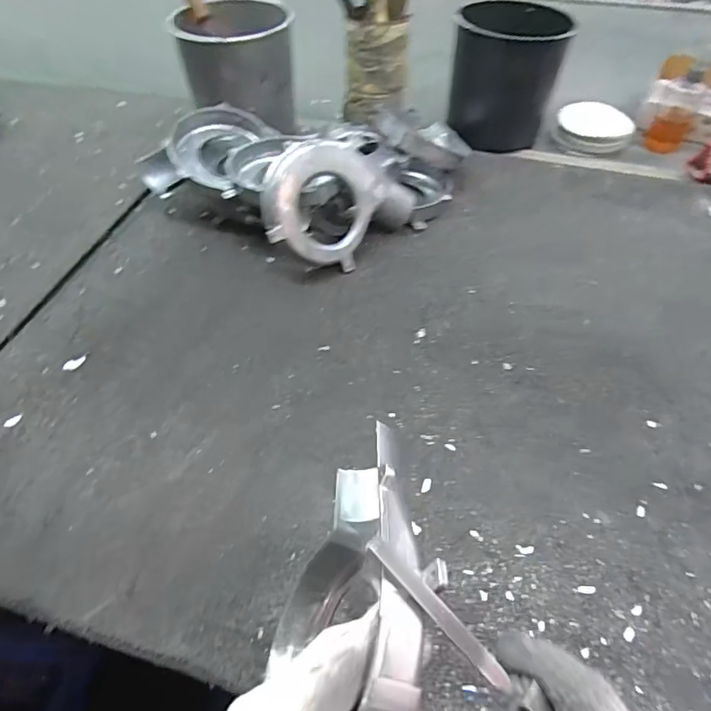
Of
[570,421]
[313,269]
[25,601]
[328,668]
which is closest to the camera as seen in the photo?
[328,668]

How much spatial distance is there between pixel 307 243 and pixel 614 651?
1.619 feet

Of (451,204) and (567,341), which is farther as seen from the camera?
(451,204)

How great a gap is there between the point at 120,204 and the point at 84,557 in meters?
0.522

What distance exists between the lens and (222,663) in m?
0.363

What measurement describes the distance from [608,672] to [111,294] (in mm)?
631

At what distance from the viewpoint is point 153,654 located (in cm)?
36.5

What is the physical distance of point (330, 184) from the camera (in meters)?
0.609

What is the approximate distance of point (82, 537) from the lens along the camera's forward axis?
0.422m

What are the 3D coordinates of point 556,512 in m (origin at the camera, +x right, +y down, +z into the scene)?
(0.178, 0.139, 0.439)

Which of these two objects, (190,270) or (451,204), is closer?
(190,270)

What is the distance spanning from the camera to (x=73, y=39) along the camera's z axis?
1302 millimetres

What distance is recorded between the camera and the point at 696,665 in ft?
1.202

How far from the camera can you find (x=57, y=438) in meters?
0.483

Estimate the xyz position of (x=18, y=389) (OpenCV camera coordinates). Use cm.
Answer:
(-35.2, 3.6, 51.9)

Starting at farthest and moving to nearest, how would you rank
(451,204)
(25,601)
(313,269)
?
(451,204)
(313,269)
(25,601)

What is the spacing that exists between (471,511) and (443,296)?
0.269 metres

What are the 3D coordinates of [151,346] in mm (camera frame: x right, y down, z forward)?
(-229, -10, 556)

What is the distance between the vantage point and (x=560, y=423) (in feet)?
1.623

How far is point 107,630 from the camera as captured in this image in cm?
37.5

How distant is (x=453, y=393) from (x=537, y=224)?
324 mm

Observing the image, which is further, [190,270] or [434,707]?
[190,270]

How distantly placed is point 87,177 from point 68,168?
51 mm
